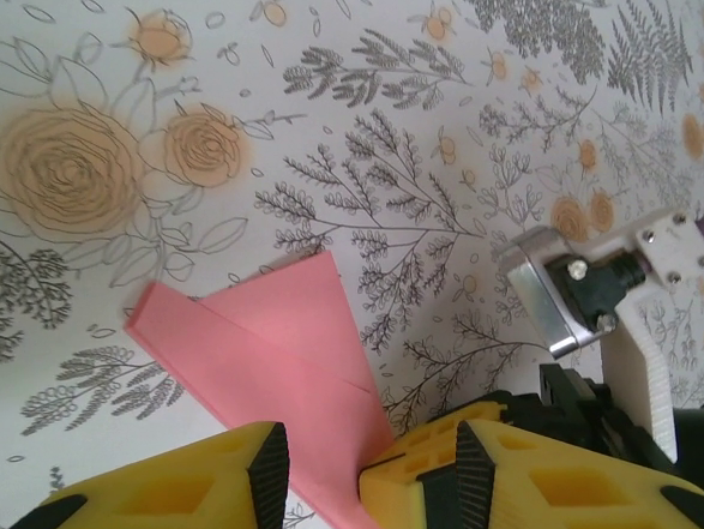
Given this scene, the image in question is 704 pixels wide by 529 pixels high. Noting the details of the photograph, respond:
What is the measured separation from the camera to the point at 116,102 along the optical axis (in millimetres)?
152

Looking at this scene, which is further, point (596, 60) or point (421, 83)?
point (596, 60)

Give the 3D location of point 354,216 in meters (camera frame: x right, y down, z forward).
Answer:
(0.001, -0.020, 0.199)

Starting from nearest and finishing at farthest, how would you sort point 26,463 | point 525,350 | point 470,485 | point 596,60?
point 470,485, point 26,463, point 525,350, point 596,60

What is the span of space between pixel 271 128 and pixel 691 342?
37.6 cm

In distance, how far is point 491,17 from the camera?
0.259m

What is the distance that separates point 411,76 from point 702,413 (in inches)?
7.17

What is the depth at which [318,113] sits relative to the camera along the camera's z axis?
0.193 m

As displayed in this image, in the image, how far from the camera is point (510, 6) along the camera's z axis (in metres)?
0.270

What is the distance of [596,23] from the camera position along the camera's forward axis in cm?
32.4

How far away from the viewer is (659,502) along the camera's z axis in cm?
5.9

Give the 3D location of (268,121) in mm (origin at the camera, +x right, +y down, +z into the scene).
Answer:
(-32, -55, 180)

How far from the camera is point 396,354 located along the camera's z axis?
0.672 ft

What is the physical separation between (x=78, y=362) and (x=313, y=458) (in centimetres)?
8.9

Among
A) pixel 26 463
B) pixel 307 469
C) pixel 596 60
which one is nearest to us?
pixel 26 463

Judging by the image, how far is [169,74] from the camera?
0.162 metres

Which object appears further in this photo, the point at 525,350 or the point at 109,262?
the point at 525,350

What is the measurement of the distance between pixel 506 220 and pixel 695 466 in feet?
0.470

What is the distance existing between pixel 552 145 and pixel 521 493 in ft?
0.861

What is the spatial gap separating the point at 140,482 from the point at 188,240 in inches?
4.09

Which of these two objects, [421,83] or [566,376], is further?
[421,83]

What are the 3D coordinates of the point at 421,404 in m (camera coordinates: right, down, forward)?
(0.032, 0.064, 0.210)

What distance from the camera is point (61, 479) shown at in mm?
136
